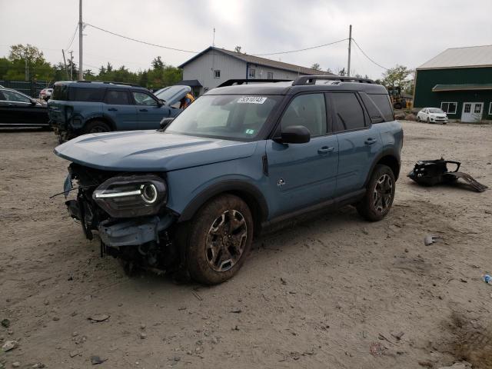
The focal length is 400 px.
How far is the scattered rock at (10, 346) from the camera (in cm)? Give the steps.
Endpoints: (1, 348), (17, 343)
True size ~ 11.5 cm
Size in pixels = sqrt((17 - 1)**2 + (348 - 343)**2) = 17 px
Depth = focal length * true size / size in pixels = 400 * 11.5 / 17 = 270.6 cm
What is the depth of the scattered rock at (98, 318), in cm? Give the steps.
Endpoints: (87, 318), (109, 317)
True size ~ 17.4 cm
Size in pixels = sqrt((109 - 87)**2 + (318 - 317)**2) = 22 px
Depth = focal length * true size / size in pixels = 400 * 17.4 / 22 = 316.4 cm
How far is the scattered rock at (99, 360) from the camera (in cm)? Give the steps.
Endpoints: (90, 359), (107, 359)
True size ~ 10.7 cm
Size in pixels = 107 - 90 = 17 px
Depth = focal length * true size / size in pixels = 400 * 10.7 / 17 = 251.8 cm
